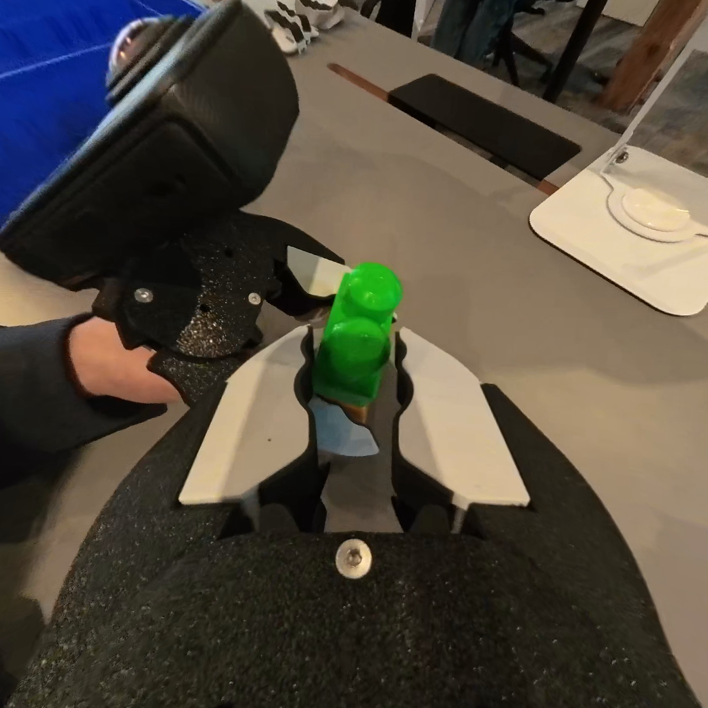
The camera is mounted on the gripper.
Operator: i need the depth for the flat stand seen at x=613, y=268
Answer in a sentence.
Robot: The flat stand seen at x=613, y=268 sits 11 inches from the camera.
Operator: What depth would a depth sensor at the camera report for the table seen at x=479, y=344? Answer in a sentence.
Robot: Judging by eye, the table seen at x=479, y=344 is 10 inches from the camera.
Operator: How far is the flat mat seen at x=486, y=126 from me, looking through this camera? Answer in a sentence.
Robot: The flat mat seen at x=486, y=126 has a depth from the camera of 15 inches.
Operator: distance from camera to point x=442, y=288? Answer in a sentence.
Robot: Point x=442, y=288 lies at roughly 11 inches from the camera.
